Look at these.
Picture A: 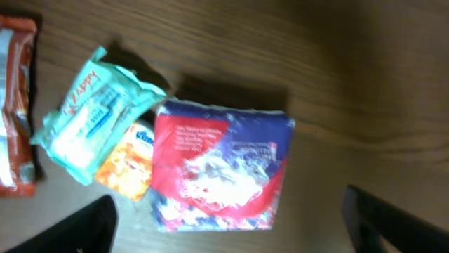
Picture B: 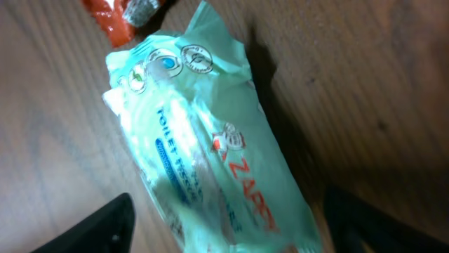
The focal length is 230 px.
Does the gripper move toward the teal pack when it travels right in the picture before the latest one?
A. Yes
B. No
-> B. No
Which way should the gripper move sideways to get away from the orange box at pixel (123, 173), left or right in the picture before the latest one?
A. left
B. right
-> B. right
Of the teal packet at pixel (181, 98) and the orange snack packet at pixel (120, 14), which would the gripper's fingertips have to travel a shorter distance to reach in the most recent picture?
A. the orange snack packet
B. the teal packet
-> B. the teal packet
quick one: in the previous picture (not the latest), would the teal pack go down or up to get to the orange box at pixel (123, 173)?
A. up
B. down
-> B. down
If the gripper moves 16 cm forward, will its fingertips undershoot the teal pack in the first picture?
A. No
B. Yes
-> A. No
